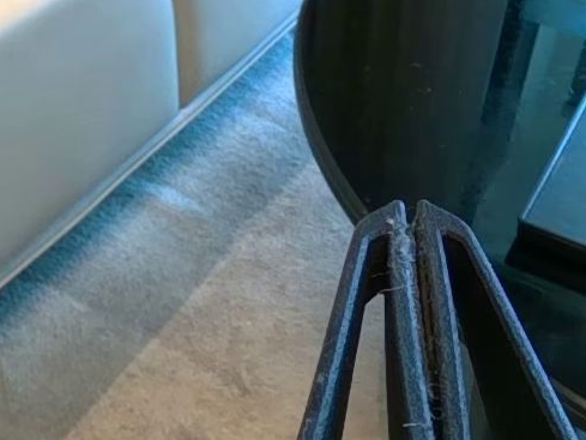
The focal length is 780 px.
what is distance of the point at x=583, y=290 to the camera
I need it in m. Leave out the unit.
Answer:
0.497
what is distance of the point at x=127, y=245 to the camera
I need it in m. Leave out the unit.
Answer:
1.135
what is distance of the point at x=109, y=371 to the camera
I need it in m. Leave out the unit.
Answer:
0.980
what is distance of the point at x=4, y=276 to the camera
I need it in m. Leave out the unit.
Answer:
0.921
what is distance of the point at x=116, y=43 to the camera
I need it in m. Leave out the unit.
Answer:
0.947
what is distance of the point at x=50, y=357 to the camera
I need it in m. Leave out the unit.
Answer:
0.992
